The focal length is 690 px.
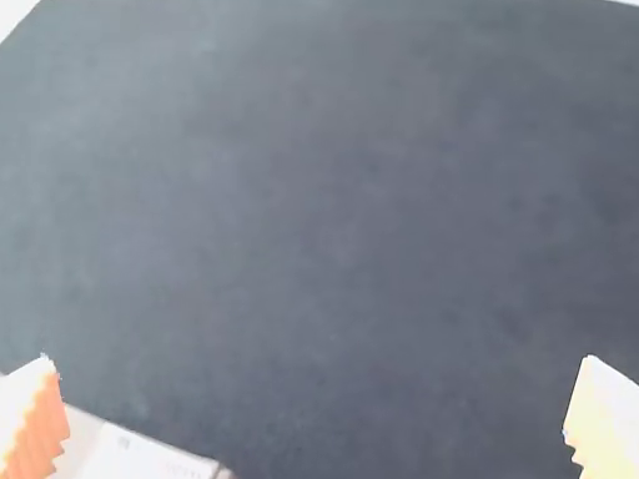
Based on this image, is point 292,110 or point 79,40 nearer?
point 292,110

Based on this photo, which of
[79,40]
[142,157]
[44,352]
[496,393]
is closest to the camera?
[496,393]

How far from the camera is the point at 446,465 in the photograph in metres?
0.409

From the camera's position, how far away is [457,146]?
23.64 inches

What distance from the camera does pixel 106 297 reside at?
536mm

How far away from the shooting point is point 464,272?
1.668 ft

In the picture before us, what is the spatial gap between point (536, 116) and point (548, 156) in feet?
0.188

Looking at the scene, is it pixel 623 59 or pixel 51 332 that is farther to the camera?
pixel 623 59

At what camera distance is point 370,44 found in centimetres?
72.7

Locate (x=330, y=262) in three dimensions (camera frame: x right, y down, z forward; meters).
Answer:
(0.008, 0.018, 0.530)

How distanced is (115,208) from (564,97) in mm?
445

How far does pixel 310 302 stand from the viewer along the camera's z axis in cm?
50.8

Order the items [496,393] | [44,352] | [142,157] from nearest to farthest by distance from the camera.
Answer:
[496,393] < [44,352] < [142,157]

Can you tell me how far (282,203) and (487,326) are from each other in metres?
0.204

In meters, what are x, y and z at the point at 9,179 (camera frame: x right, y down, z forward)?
(-0.329, -0.068, 0.663)

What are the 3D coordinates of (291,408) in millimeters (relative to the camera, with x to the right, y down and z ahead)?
(-19, 113, 451)

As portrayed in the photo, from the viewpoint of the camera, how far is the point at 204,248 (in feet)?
1.826

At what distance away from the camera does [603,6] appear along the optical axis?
0.747 metres

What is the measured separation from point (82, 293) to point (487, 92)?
0.422m

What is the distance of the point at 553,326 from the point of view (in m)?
0.466

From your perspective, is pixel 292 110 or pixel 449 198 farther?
pixel 292 110

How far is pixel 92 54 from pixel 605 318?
676mm

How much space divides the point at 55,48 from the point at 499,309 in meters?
0.686
